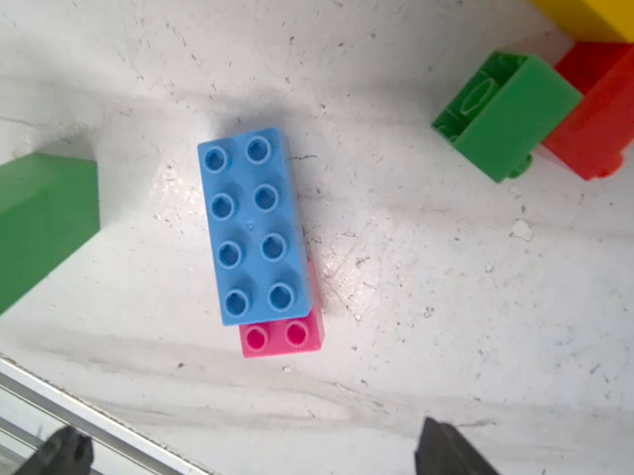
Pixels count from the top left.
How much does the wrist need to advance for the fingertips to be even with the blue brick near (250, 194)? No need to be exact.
Approximately 8 cm.
